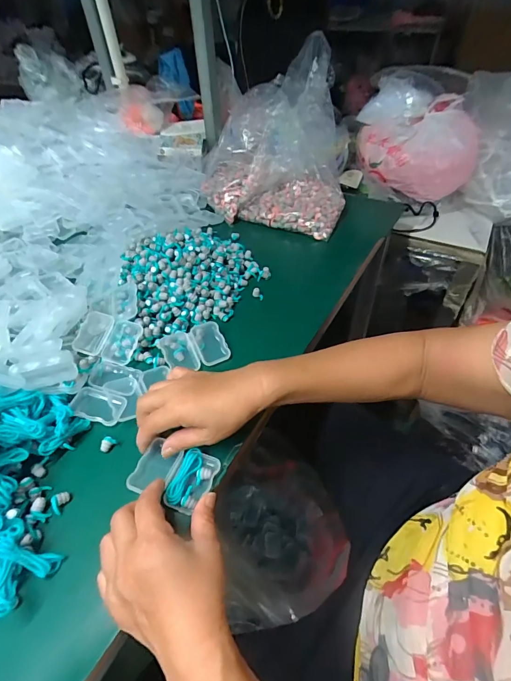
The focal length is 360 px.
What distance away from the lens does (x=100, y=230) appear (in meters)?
0.658

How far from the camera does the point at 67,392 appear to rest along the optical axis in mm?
396

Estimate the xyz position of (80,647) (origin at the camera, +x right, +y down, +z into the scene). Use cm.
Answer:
(-12.9, 22.7, 26.5)

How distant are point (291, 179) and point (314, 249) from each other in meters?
0.172

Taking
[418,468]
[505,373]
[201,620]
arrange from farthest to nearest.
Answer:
[418,468], [505,373], [201,620]

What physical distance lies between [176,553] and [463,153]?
2.986 feet

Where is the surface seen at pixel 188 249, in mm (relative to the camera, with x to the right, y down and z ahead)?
(-97, -132, 523)

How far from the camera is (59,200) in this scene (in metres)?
0.645

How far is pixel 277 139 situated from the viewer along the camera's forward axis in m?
0.673

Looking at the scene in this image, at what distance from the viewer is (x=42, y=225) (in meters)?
0.639

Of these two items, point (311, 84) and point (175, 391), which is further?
point (311, 84)

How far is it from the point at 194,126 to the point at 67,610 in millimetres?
984

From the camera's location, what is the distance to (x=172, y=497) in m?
0.323

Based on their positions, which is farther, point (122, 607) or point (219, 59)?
point (219, 59)

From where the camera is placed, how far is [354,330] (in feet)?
3.242

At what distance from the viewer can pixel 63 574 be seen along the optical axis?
11.78 inches

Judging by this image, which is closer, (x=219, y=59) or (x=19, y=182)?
(x=19, y=182)

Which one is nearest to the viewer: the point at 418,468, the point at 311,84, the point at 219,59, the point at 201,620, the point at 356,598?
the point at 201,620

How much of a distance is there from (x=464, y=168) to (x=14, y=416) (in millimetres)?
945

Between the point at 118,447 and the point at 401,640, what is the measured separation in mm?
307

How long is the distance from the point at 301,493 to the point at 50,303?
72.9 cm

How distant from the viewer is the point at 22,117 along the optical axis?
0.728 metres

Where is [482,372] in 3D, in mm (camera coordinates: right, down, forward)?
(200, 28, 313)
